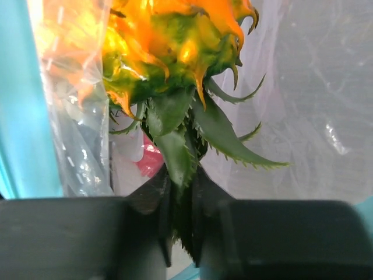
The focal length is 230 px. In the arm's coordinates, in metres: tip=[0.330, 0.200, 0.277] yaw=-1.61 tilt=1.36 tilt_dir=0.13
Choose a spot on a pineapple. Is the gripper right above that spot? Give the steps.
Pineapple: at (170, 41)
Going straight down, the gripper lands at: (290, 209)
Gap right in the image ≈ 0.033 m (measured in the arm's xy plane; from this camera angle, the point appears left of the landing spot)
Gap up in the image ≈ 0.043 m
Image right, in the arm's axes = (cos(yaw), sin(yaw)) = (cos(-1.61), sin(-1.61)) = (-0.039, -0.999)
Image up, in the arm's axes = (-sin(yaw), cos(yaw)) = (0.999, -0.039)
Move = gap right * image right + gap up * image up = 0.033 * (-0.039, -0.999) + 0.043 * (0.999, -0.039) = (0.042, -0.035) m
Goal = tip + move = (0.330, 0.200) + (0.042, -0.035) = (0.372, 0.165) m
Distance to move = sqrt(0.042^2 + (-0.035)^2) = 0.055 m
Lined up (within 0.02 m)? 0.055 >= 0.02, so no
